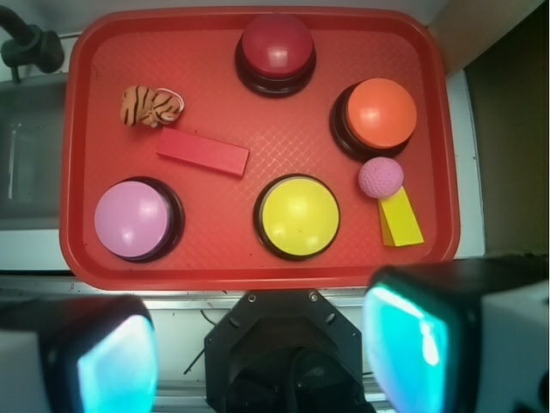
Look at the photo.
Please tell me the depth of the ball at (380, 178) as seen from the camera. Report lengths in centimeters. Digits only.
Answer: 26.4
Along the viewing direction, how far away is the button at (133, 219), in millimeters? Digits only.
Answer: 256
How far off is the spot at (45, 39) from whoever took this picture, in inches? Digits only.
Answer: 10.7
